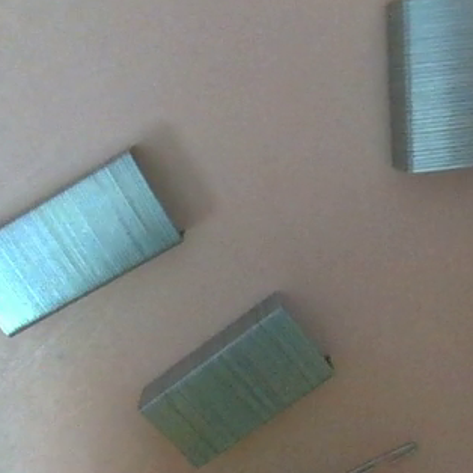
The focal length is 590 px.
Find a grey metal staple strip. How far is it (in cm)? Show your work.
Location: (107, 225)
Endpoints: (41, 205), (91, 290)
Span in the image = √((91 − 41)² + (290 − 205)²) = 99 px
Physical span ≈ 1.2 cm
Distance = focal length × physical span ÷ span in the image = 590 × 1.2 ÷ 99 = 7.2 cm
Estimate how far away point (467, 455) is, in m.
0.092
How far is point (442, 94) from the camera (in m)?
0.072
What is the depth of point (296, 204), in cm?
7.8
